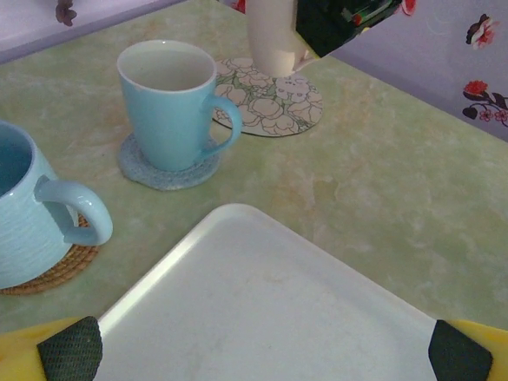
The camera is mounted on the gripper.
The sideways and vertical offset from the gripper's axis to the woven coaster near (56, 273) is 16.7 centimeters left and 10.6 centimeters down.
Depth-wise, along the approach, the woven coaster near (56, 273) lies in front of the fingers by 13.9 centimeters.
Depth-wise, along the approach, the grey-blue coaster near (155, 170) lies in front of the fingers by 25.7 centimeters.
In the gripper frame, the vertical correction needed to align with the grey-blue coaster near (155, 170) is 6.6 centimeters down.
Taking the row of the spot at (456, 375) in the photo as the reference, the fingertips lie above it.
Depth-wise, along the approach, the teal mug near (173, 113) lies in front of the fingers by 21.6 centimeters.
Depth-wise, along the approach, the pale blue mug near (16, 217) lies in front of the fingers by 11.7 centimeters.
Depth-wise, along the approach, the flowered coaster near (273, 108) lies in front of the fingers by 39.7 centimeters.
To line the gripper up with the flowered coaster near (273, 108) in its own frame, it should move 0.9 centimeters right and 3.5 centimeters down.
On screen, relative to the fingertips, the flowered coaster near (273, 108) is higher.
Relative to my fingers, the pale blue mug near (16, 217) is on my left.
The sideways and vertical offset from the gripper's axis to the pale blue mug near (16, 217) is 16.1 centimeters left and 4.0 centimeters down.
